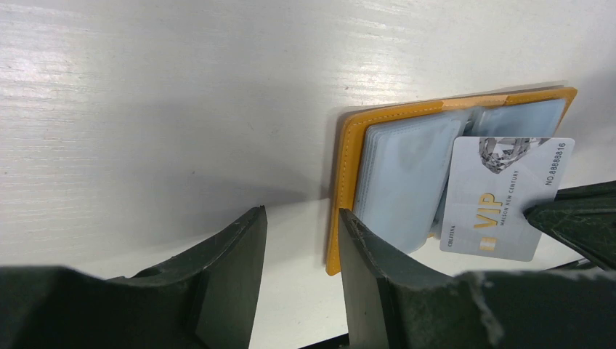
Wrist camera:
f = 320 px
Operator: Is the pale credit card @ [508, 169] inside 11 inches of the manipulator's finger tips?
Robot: yes
